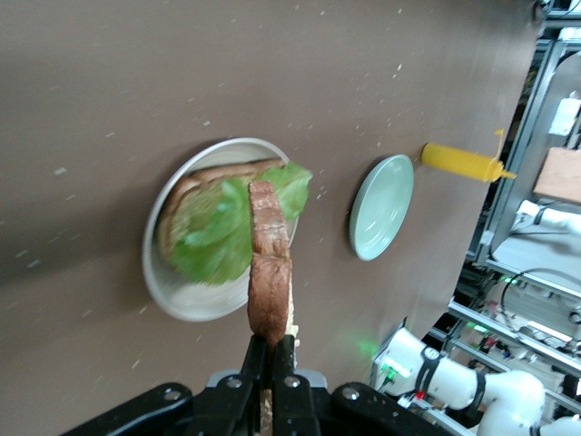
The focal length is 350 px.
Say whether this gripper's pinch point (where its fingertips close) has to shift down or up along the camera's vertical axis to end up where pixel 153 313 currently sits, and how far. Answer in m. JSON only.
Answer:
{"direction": "down", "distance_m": 0.031}

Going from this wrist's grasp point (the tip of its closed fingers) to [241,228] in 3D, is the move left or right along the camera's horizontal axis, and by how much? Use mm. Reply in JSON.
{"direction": "left", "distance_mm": 40}

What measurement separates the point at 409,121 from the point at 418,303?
74.6cm

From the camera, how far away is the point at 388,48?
0.52m

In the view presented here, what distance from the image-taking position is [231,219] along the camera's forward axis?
1.064 feet

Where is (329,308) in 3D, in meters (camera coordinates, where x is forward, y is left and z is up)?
(0.667, -0.069, -0.164)

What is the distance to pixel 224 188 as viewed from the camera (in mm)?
317

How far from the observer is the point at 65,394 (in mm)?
312

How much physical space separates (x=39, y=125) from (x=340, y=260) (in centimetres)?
49.2

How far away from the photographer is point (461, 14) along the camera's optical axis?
66.6 cm

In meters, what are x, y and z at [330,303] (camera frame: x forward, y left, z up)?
(0.664, -0.071, -0.155)

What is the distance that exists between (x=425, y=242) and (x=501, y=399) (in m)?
0.45

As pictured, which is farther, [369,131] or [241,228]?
[369,131]

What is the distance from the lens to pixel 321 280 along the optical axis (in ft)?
1.98

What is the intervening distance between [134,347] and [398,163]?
503 mm

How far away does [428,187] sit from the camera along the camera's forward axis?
2.831ft

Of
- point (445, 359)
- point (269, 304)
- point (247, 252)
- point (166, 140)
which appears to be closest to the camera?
point (269, 304)

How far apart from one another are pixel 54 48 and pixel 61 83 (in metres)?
0.02

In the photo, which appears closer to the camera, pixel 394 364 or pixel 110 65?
pixel 110 65

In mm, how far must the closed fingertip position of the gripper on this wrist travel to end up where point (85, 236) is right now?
199

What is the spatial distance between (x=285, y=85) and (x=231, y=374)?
1.092 ft

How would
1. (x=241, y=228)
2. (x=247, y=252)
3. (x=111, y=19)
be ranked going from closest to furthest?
1. (x=111, y=19)
2. (x=241, y=228)
3. (x=247, y=252)

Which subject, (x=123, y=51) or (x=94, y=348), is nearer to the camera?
(x=123, y=51)

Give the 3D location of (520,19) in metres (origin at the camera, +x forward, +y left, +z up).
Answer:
(0.971, -0.632, 0.562)

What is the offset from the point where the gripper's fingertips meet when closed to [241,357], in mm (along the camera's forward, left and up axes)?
(337, 65, -131)

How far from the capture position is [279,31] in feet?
1.16

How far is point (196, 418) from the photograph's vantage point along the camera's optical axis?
0.304 ft
